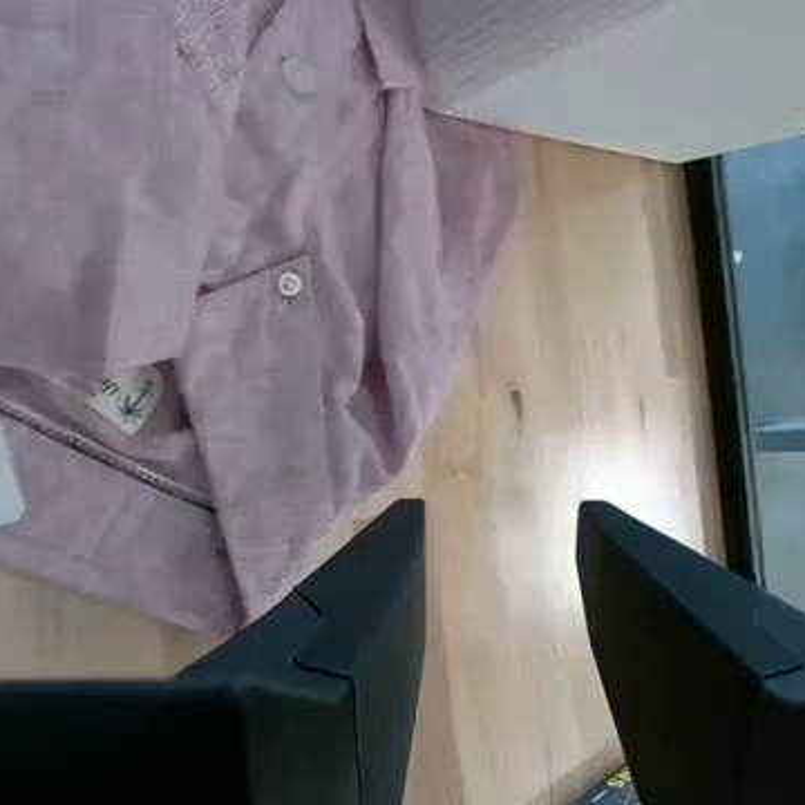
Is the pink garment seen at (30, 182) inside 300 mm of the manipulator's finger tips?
yes
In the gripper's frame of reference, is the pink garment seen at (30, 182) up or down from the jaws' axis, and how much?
up: 44 mm
